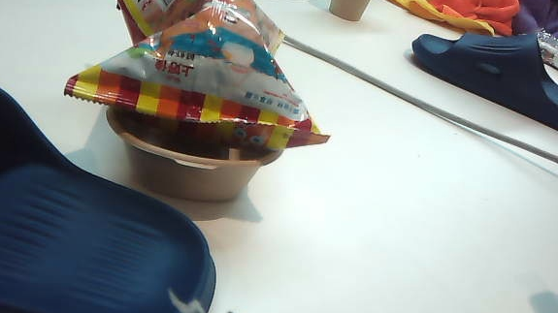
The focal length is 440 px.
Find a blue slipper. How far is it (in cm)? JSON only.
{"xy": [501, 69], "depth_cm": 55.7}
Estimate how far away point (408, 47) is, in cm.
66.4
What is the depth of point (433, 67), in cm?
59.5
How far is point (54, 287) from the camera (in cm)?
19.5
